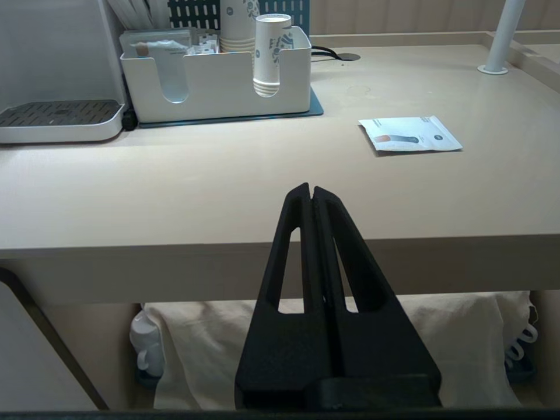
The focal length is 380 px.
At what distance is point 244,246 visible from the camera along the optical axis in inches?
15.30

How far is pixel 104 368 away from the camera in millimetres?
621

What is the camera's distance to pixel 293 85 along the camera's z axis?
1.931ft

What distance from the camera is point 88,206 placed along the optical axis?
439mm

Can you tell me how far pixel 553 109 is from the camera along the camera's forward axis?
62.4cm

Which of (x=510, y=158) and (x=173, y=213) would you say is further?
(x=510, y=158)

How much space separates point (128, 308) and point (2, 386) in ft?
0.709

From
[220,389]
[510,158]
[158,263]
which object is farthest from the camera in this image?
[220,389]

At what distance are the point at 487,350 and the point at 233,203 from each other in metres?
0.557

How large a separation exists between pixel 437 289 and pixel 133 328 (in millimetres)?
526

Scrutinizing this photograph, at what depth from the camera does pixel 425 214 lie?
0.416 meters

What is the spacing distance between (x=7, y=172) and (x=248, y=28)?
15.50 inches

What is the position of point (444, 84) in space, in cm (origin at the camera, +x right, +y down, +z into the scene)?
(30.8, -23.7, 71.7)

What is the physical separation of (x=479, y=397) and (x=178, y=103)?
2.435 ft

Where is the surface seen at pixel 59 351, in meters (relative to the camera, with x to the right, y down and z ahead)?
(-0.297, 0.190, 0.503)

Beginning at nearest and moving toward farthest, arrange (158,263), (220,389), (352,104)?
1. (158,263)
2. (352,104)
3. (220,389)

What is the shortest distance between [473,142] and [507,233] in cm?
19.6

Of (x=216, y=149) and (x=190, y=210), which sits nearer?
(x=190, y=210)

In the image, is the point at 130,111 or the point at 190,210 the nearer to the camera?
the point at 190,210

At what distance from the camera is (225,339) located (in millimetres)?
698

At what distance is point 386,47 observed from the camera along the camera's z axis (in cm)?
91.0

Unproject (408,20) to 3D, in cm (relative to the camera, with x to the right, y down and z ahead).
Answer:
(30.4, -45.2, 91.0)

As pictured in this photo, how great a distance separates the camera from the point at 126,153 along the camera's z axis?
534 mm
